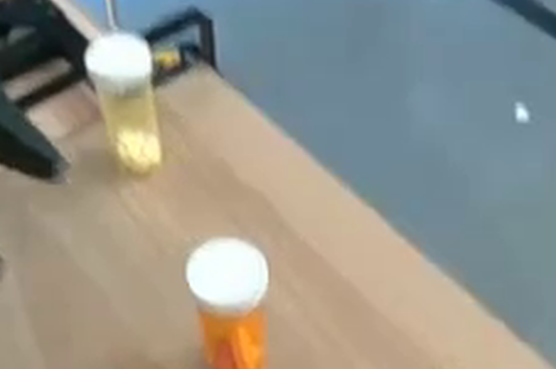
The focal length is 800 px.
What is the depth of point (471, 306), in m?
0.312
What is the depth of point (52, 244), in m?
0.349
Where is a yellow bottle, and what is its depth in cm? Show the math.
Position in the image: (116, 52)
Edge pixels: (111, 36), (154, 169)
Size in the image = √((154 - 111)² + (169 - 36)²) = 140 px
Physical size ≈ 6.3 cm
Distance = focal length · physical size / size in the image = 800 · 6.3 / 140 = 36.0 cm
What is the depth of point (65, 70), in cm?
62.6
